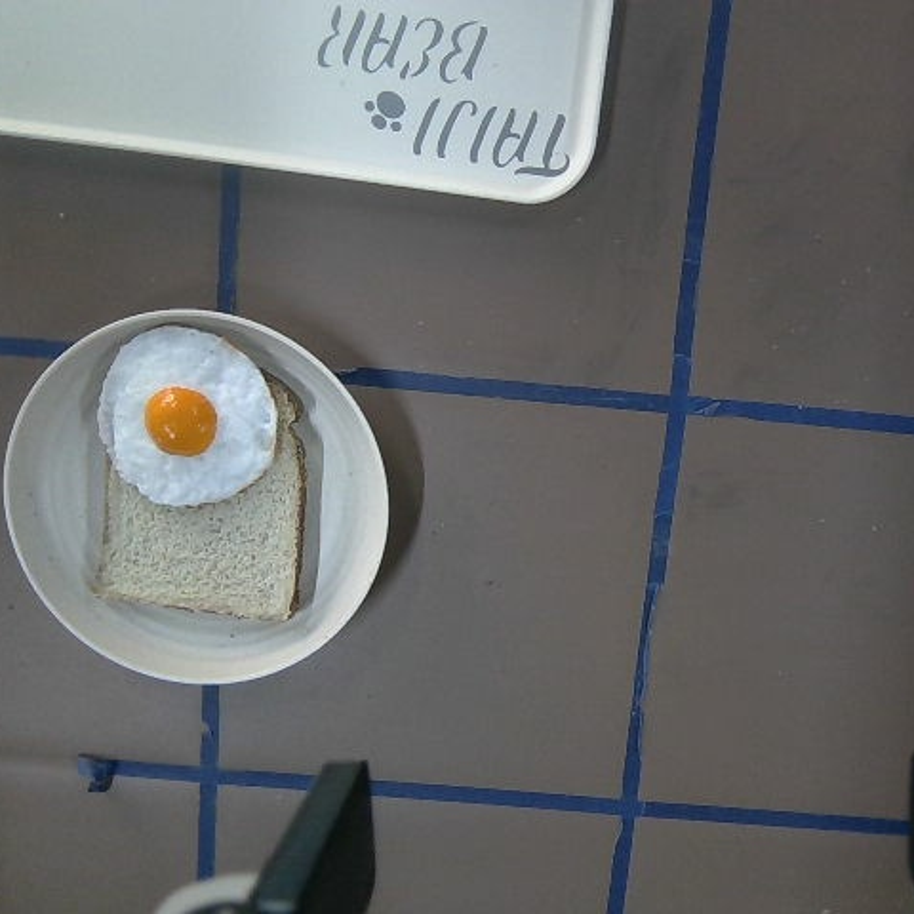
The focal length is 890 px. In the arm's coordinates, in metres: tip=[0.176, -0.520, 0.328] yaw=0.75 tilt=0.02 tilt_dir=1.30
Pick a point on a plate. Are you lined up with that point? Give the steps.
Plate: pixel (56, 452)
Where the gripper would land: (581, 503)
Error right in the image ≈ -0.277 m
Error up in the image ≈ 0.038 m
Image right, in the arm's axes = (cos(yaw), sin(yaw)) = (cos(0.75), sin(0.75)) = (0.732, 0.682)
Image up, in the arm's axes = (-sin(yaw), cos(yaw)) = (-0.682, 0.732)
Move = error right × image right + error up × image up = -0.277 × (0.732, 0.682) + 0.038 × (-0.682, 0.732) = (-0.229, -0.161) m
New position = tip + move = (0.176, -0.520) + (-0.229, -0.161) = (-0.053, -0.681) m
Length of the move = √((-0.229)² + (-0.161)²) = 0.280 m
Lined up (within 0.02 m)? 0.280 ≥ 0.02, so no
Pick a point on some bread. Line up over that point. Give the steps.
Bread: pixel (225, 556)
Where the gripper would land: (581, 503)
Error right in the image ≈ -0.190 m
Error up in the image ≈ -0.021 m
Image right, in the arm's axes = (cos(yaw), sin(yaw)) = (cos(0.75), sin(0.75)) = (0.732, 0.682)
Image up, in the arm's axes = (-sin(yaw), cos(yaw)) = (-0.682, 0.732)
Move = error right × image right + error up × image up = -0.190 × (0.732, 0.682) + (-0.021) × (-0.682, 0.732) = (-0.125, -0.145) m
New position = tip + move = (0.176, -0.520) + (-0.125, -0.145) = (0.051, -0.665) m
Length of the move = √((-0.125)² + (-0.145)²) = 0.191 m
Already lined up (within 0.02 m)? 0.191 ≥ 0.02, so no
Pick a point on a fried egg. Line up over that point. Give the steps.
Fried egg: pixel (187, 417)
Where the gripper would land: (581, 503)
Error right in the image ≈ -0.198 m
Error up in the image ≈ 0.055 m
Image right, in the arm's axes = (cos(yaw), sin(yaw)) = (cos(0.75), sin(0.75)) = (0.732, 0.682)
Image up, in the arm's axes = (-sin(yaw), cos(yaw)) = (-0.682, 0.732)
Move = error right × image right + error up × image up = -0.198 × (0.732, 0.682) + 0.055 × (-0.682, 0.732) = (-0.182, -0.095) m
New position = tip + move = (0.176, -0.520) + (-0.182, -0.095) = (-0.006, -0.615) m
Length of the move = √((-0.182)² + (-0.095)²) = 0.205 m
Already lined up (within 0.02 m)? 0.205 ≥ 0.02, so no
